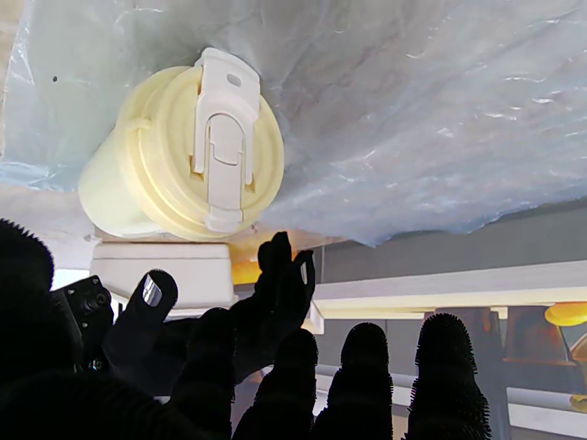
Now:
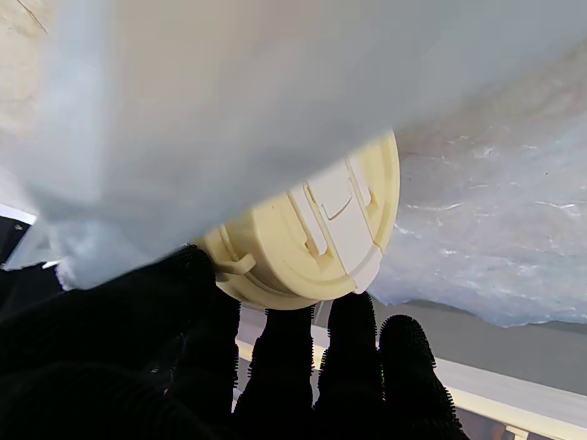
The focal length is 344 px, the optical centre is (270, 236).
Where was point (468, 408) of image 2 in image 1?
[453, 305]
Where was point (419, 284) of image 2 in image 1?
[391, 219]
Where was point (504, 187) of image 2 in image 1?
[393, 131]
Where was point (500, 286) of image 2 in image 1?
[445, 199]
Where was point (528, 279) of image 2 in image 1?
[459, 187]
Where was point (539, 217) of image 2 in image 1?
[428, 142]
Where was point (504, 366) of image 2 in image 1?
[476, 263]
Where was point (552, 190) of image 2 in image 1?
[421, 124]
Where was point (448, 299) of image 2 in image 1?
[420, 224]
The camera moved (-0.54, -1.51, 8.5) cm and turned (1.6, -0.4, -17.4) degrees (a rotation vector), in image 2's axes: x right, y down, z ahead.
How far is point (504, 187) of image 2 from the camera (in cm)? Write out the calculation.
Match in image 1: (393, 131)
Lens distortion: small
Without the rotation = (393, 131) rotated by (-1.6, 0.4, 17.4) degrees = (419, 183)
Shift in x = 419 − 504 = -85 px
Pixels from centre = 419 − 270 = 149 px
Depth = (focal length × move right − pixels from centre × move ahead) ÷ shift = (344 × (-0.54) − 149 × 8.5) ÷ (-85) = (-185.76 − 1266.5) ÷ (-85) = -1452.26 ÷ (-85) = 17.1 cm
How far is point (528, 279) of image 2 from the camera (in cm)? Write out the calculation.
Match in image 1: (459, 187)
Lens distortion: small
Without the rotation = (459, 187) rotated by (-1.6, 0.4, 17.4) degrees = (466, 256)
Shift in x = 466 − 528 = -62 px
Pixels from centre = 466 − 270 = 196 px
Depth = (focal length × move right − pixels from centre × move ahead) ÷ shift = (344 × (-0.54) − 196 × 8.5) ÷ (-62) = (-185.76 − 1666) ÷ (-62) = -1851.76 ÷ (-62) = 29.9 cm
